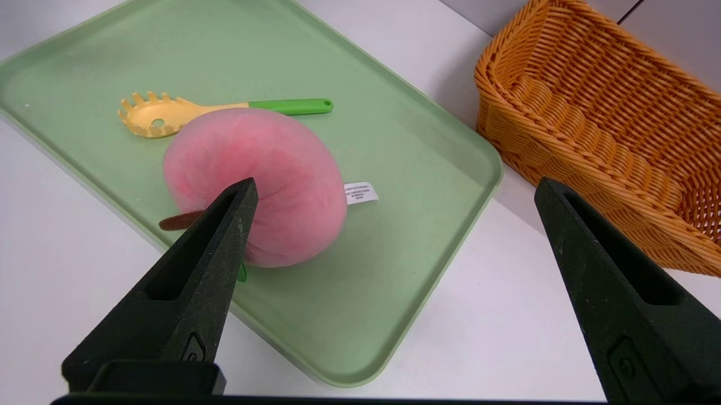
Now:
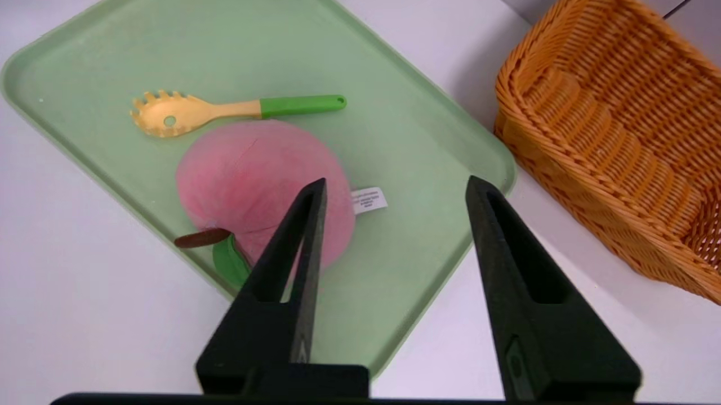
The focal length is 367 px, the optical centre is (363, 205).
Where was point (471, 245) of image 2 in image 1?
[464, 239]
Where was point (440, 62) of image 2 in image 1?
[420, 72]
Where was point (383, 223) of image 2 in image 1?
[375, 215]
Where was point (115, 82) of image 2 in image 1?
[103, 89]
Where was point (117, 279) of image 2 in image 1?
[94, 279]
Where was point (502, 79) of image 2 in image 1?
[480, 69]
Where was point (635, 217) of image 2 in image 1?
[623, 189]
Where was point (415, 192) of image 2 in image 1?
[405, 187]
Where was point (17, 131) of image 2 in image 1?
out of view
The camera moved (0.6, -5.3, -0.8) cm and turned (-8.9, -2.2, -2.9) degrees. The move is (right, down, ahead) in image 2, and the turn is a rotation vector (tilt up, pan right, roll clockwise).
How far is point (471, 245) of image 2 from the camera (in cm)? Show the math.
Same point in image 1: (464, 239)
Lens distortion: small
With the camera's turn undone = (464, 239) rotated by (8.9, 2.2, 2.9) degrees = (479, 187)
Parallax in y = 187 - 245 = -58 px
Pixels from centre = 187 - 205 = -18 px
Depth = (focal length * move down - pixels from centre * move ahead) / parallax = (367 * (-5.3) - (-18) * (-0.8)) / (-58) = (-1945.1 - 14.4) / (-58) = -1959.5 / (-58) = 33.8 cm
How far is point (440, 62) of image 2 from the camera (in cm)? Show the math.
Same point in image 1: (420, 72)
Lens distortion: small
With the camera's turn undone = (420, 72) rotated by (8.9, 2.2, 2.9) degrees = (448, 6)
Parallax in y = 6 - 62 = -56 px
Pixels from centre = 6 - 205 = -199 px
Depth = (focal length * move down - pixels from centre * move ahead) / parallax = (367 * (-5.3) - (-199) * (-0.8)) / (-56) = (-1945.1 - 159.2) / (-56) = -2104.3 / (-56) = 37.6 cm
